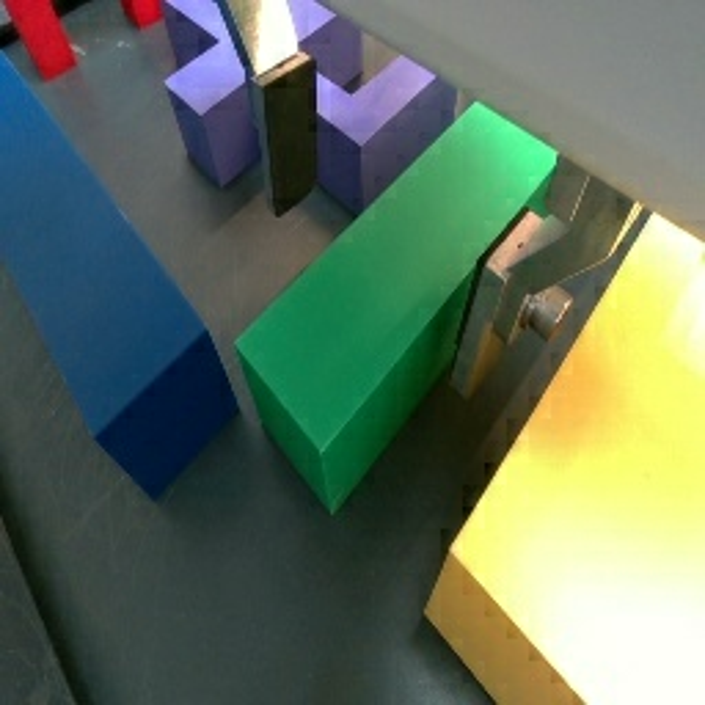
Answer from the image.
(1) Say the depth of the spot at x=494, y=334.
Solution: Looks like 0.12 m.
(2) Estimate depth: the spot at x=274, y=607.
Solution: The camera is 0.13 m from the spot at x=274, y=607.
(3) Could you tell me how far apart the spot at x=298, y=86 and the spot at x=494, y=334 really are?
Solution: roughly 0.08 m
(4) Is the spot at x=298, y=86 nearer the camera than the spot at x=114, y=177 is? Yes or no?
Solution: Yes
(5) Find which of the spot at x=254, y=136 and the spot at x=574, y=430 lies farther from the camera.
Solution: That's the spot at x=254, y=136.
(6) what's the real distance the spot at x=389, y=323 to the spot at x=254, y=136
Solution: approx 0.12 m
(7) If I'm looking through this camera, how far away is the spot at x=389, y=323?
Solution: Depth: 0.12 m.
